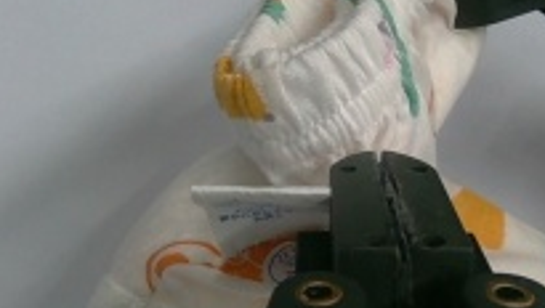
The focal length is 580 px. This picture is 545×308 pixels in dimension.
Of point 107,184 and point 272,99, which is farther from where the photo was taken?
point 107,184

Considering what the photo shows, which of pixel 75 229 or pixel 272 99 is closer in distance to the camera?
pixel 272 99

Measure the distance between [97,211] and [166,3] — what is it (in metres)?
0.113

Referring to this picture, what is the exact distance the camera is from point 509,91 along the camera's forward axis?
310 mm

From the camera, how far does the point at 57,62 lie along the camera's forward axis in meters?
0.217

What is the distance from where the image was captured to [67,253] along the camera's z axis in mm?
172

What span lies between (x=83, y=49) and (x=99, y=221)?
0.252 feet

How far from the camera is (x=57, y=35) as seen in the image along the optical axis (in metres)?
0.225

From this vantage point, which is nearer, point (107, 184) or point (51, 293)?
point (51, 293)

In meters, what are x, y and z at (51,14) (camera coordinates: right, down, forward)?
(-0.084, -0.054, 0.231)

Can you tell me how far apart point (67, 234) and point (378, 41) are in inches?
4.36

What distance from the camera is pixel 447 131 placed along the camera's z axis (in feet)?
0.882

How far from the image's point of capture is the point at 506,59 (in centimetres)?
33.2

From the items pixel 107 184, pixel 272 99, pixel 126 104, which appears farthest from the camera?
pixel 126 104

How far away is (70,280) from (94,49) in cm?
9.7

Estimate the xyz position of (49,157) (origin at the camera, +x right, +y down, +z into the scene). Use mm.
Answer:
(-70, 1, 190)

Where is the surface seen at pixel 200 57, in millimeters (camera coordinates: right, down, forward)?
(-29, -40, 244)

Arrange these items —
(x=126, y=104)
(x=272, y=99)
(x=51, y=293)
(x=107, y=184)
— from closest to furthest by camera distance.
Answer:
(x=272, y=99)
(x=51, y=293)
(x=107, y=184)
(x=126, y=104)

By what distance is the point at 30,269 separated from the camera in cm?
16.5

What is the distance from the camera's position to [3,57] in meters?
0.210

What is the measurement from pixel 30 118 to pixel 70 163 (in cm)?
2.2

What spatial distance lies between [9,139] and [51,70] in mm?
35

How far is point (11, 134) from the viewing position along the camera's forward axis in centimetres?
19.1
